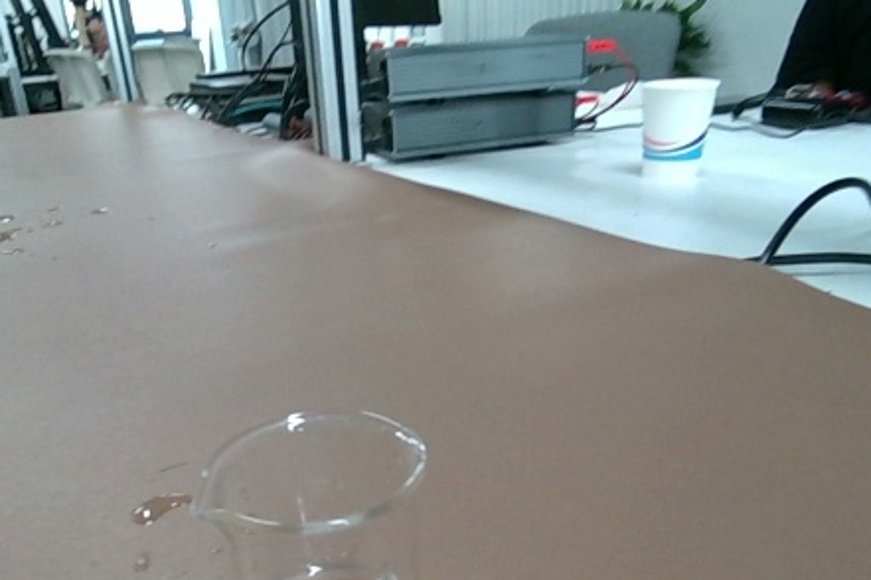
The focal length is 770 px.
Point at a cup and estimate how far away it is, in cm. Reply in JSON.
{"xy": [678, 107], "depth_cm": 69.2}
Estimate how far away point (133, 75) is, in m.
1.73
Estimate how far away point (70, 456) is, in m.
0.31
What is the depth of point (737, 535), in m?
0.23
